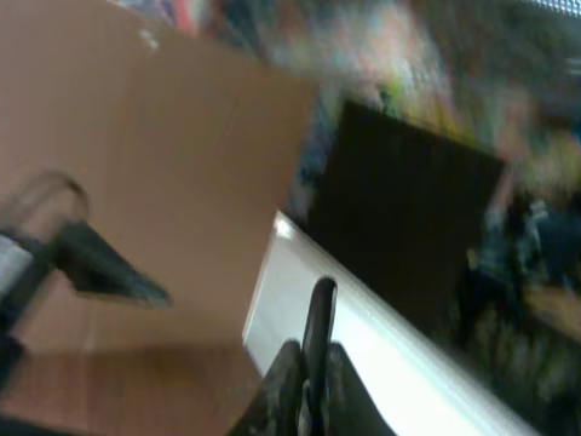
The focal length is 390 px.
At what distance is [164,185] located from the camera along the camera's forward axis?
36.93 inches

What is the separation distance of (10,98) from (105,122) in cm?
16.2

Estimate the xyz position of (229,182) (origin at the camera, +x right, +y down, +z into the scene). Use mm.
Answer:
(-152, -90, 1004)

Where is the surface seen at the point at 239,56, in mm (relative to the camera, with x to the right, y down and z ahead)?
(-116, -370, 907)

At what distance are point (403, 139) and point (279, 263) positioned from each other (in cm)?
54.8

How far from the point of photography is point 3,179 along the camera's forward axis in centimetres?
80.7

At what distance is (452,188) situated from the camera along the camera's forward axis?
1371 mm

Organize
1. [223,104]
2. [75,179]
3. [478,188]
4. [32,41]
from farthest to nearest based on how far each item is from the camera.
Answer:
1. [478,188]
2. [223,104]
3. [75,179]
4. [32,41]

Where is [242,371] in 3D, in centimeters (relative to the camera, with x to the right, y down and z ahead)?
(-12.9, 41.8, 108.1)

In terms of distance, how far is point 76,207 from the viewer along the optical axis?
877 millimetres

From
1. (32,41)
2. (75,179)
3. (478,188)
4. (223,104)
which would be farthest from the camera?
(478,188)

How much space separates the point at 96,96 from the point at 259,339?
0.738 metres

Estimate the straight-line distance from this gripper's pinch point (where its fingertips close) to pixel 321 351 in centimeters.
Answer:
1.2

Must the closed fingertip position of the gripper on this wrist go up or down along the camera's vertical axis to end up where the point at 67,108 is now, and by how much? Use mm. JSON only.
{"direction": "up", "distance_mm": 253}

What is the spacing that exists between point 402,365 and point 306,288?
1.088 feet

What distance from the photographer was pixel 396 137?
3.929ft

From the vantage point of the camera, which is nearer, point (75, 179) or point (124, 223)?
point (75, 179)

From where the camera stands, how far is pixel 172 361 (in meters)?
1.033

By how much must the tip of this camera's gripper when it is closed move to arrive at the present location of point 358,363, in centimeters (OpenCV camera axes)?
(13.1, 25.7, 68.2)

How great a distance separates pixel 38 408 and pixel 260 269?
1.908 feet

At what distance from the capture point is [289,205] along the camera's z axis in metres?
1.111

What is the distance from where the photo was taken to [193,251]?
1.030 meters

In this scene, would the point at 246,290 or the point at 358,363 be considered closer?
the point at 358,363

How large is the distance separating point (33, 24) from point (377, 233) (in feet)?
3.388

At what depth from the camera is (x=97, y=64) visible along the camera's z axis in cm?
80.3

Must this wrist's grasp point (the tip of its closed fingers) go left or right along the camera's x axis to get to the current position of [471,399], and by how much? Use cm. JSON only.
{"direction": "right", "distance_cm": 27.5}

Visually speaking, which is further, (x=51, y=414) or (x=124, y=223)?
(x=124, y=223)
